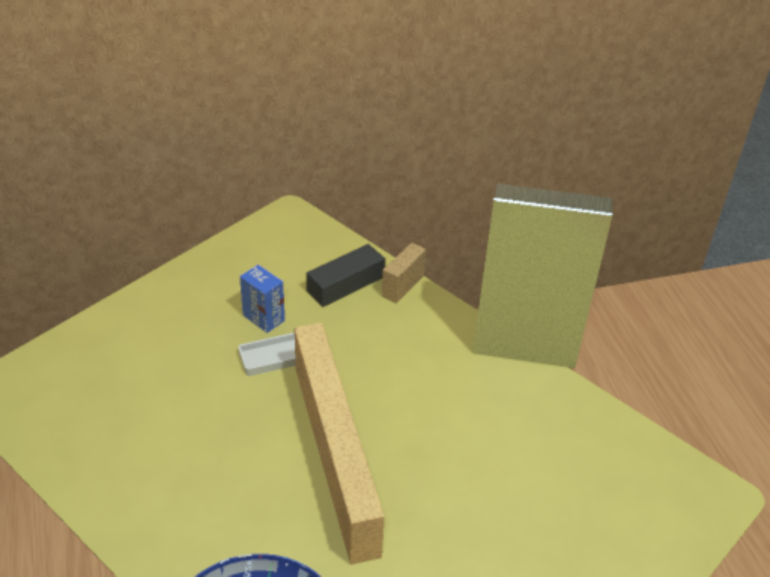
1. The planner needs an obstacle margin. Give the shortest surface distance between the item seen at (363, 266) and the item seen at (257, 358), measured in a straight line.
4.7 centimeters
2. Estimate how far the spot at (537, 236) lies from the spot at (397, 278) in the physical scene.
18.5 centimeters
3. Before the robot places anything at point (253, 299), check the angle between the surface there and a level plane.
90 degrees
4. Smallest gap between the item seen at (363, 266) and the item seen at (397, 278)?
1.4 centimeters
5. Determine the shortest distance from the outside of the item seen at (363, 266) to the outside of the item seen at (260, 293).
4.2 centimeters
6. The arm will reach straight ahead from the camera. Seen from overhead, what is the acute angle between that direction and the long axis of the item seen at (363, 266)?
50 degrees
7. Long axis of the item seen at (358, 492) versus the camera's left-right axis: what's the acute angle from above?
75 degrees
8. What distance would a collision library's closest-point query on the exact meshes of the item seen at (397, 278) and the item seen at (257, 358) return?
10.0 centimeters
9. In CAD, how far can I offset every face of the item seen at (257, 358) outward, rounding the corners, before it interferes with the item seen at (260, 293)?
1.6 centimeters
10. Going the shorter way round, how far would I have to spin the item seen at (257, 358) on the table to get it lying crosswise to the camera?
20 degrees
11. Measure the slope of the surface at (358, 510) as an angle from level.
1 degree
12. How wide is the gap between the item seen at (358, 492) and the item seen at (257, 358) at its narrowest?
0.6 centimeters
